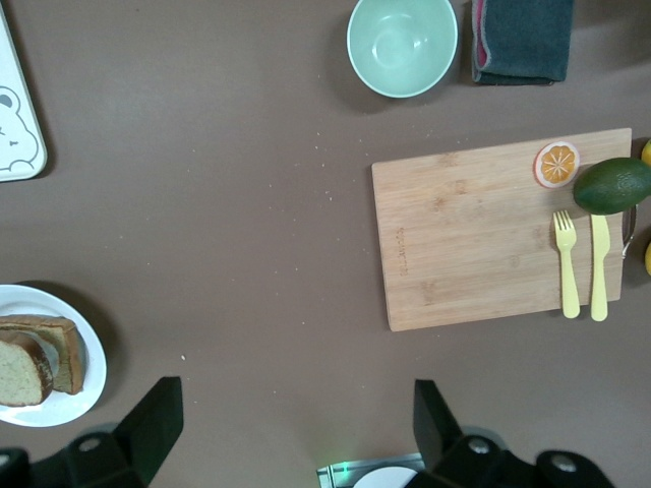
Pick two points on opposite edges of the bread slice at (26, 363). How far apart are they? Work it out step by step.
Physical size: about 9.7 cm
Endpoints: (26, 333), (26, 405)
Size in the image = 405 - 333 = 72 px
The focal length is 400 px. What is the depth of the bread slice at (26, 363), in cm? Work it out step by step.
Depth = focal length * physical size / size in the image = 400 * 9.7 / 72 = 53.9 cm
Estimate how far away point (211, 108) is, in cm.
49.6
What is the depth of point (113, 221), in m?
0.533
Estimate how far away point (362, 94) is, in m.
0.493
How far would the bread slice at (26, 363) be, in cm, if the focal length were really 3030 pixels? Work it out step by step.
Depth = focal length * physical size / size in the image = 3030 * 9.7 / 72 = 408.2 cm
